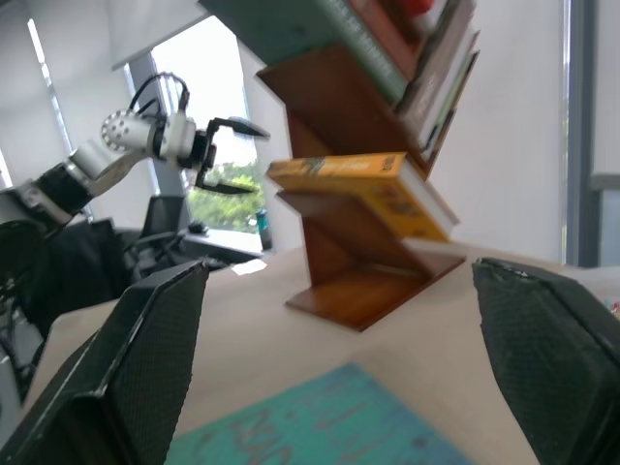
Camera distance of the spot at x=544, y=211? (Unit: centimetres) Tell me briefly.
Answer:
Approximately 80.7 cm.
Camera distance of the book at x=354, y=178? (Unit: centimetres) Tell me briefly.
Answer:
Approximately 43.3 cm.
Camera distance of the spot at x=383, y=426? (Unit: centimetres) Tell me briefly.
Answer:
Approximately 30.8 cm.
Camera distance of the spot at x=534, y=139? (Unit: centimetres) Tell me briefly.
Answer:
Approximately 80.2 cm.
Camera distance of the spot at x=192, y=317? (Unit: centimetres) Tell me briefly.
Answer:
Approximately 8.8 cm.
